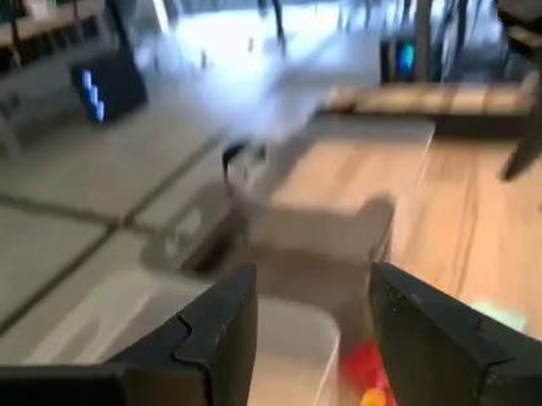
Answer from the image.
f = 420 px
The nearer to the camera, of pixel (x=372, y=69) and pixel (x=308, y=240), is pixel (x=308, y=240).
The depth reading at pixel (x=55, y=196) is 8.6 ft.
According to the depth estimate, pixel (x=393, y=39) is 7.6 ft from the camera.
